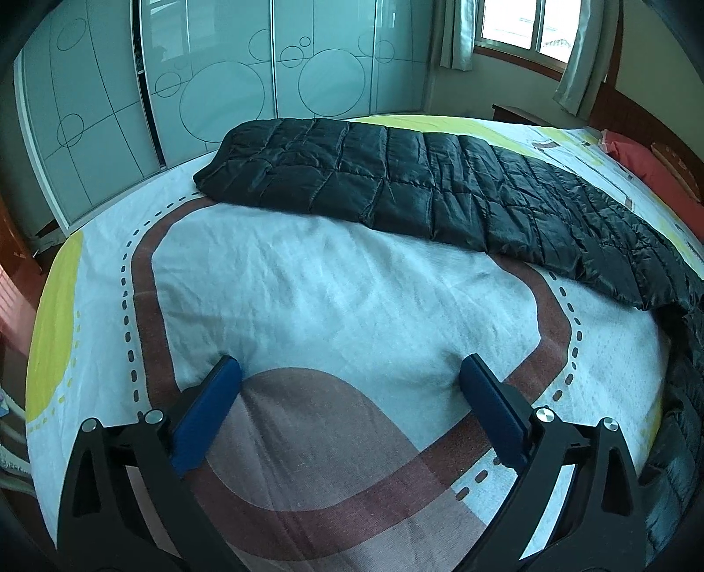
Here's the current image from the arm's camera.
Along the camera's viewing axis, the black quilted jacket at column 440, row 189 is 178 millimeters out.
The jacket stand frosted wardrobe doors at column 220, row 88 and the bed cover at column 334, row 281 are 1591 millimeters apart.
The jacket stand frosted wardrobe doors at column 220, row 88 lies at roughly 1060 millimeters from the camera.
The difference in camera distance, the bed cover at column 334, row 281 minus the spot at column 339, row 494, is 60 millimeters.
The Euclidean distance from the spot at column 400, row 96 to the black quilted jacket at column 440, row 189 measures 2066 millimeters.
